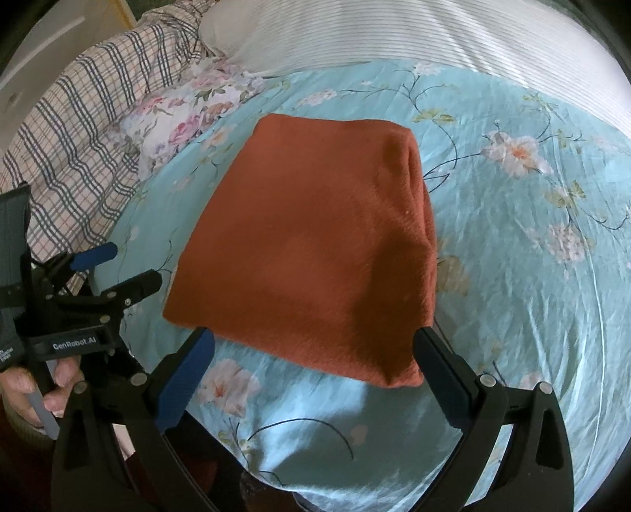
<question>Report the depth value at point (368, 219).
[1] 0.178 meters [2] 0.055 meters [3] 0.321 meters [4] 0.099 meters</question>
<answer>1</answer>
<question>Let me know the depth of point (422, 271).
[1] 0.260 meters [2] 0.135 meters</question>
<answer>2</answer>
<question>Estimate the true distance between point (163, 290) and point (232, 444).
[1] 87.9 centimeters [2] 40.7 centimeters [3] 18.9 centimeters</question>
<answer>3</answer>
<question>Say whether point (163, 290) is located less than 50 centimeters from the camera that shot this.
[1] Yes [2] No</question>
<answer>1</answer>
